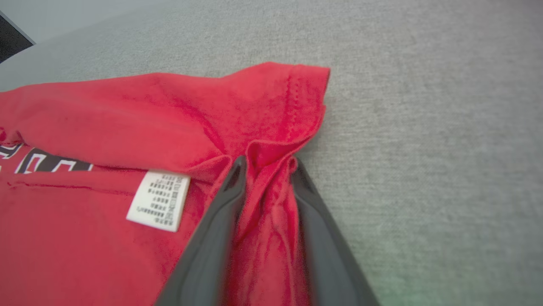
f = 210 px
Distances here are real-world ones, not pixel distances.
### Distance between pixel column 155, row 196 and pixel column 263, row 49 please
0.121 m.

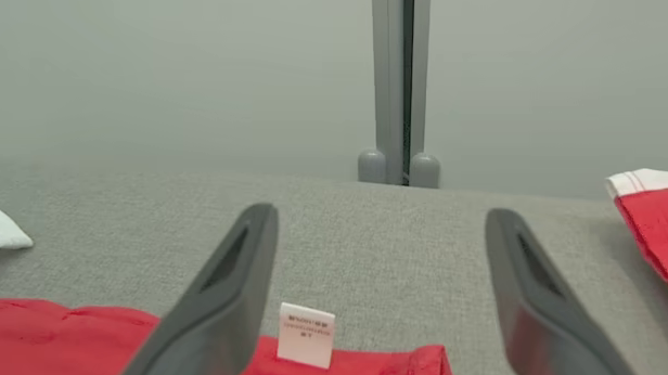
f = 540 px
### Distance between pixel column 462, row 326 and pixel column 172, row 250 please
0.188 m.

